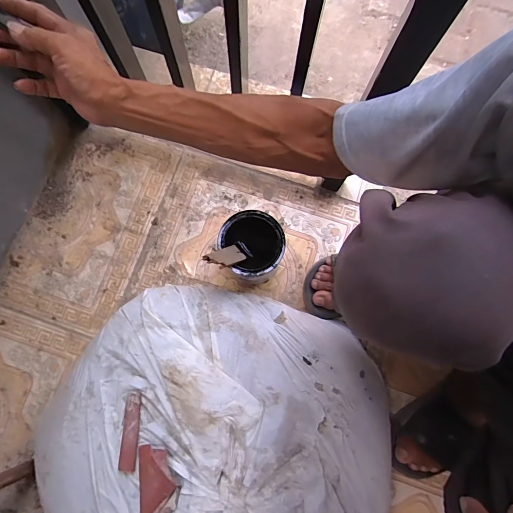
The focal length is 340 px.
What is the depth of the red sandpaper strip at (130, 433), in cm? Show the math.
Endpoints: (135, 392), (125, 473)
Real span ≈ 11.4 cm
Apparent span = sqrt((135 - 125)^2 + (473 - 392)^2) = 82 px
Depth = focal length * real span / apparent span = 340 * 11.4 / 82 = 47.3 cm
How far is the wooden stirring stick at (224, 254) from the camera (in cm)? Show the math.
Endpoints: (201, 259), (243, 245)
Real span ≈ 6.6 cm
Apparent span = sqrt((243 - 201)^2 + (259 - 245)^2) = 44 px
Depth = focal length * real span / apparent span = 340 * 6.6 / 44 = 51.0 cm
